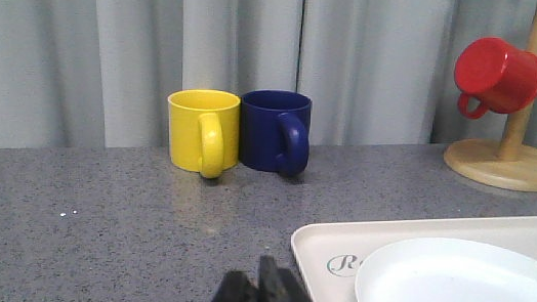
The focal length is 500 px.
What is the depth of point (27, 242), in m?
0.463
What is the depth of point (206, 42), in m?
0.632
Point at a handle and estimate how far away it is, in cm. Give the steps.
Location: (210, 161)
Edge pixels: (211, 113), (211, 177)
Size in pixels = 177 - 113 = 64 px
Actual size: about 7.4 cm
Distance from the camera = focal length * actual size / size in pixels = 500 * 7.4 / 64 = 57.8 cm
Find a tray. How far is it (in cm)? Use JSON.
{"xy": [329, 250], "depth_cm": 47.0}
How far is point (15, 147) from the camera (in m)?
0.668
